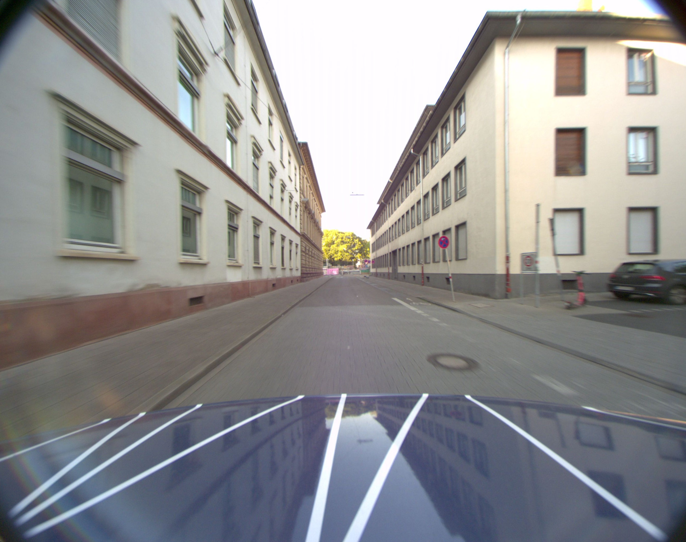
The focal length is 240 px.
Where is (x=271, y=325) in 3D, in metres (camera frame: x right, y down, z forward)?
(-2.19, 1.57, 7.29)

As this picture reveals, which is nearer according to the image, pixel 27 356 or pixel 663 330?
pixel 27 356

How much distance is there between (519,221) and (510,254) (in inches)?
58.0

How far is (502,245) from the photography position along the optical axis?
1040 cm

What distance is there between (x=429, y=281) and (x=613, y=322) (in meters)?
12.2

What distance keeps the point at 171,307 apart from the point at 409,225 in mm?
21268

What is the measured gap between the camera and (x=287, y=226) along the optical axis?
21056mm

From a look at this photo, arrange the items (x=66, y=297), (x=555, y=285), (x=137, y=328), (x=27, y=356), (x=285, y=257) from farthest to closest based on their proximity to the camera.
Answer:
(x=285, y=257) > (x=555, y=285) > (x=137, y=328) > (x=66, y=297) > (x=27, y=356)

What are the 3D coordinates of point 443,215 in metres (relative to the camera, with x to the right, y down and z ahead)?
(6.54, -3.88, 15.93)

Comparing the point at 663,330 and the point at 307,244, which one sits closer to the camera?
the point at 663,330

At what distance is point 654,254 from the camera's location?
1051 centimetres

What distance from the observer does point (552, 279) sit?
1047 centimetres

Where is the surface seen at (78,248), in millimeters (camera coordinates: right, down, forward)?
(-5074, -470, 4601)

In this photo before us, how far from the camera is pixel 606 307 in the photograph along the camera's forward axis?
8.26m

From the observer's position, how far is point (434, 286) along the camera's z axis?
57.9ft

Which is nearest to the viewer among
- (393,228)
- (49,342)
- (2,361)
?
(2,361)

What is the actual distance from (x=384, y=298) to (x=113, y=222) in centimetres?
1161

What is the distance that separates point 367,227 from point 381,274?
56.8 feet

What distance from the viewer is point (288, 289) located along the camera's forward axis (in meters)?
18.6

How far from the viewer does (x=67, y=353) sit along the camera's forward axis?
4.16 meters

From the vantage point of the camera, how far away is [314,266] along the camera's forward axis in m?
40.0

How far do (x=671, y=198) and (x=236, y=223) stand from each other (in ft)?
63.2

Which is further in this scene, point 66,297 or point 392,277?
point 392,277
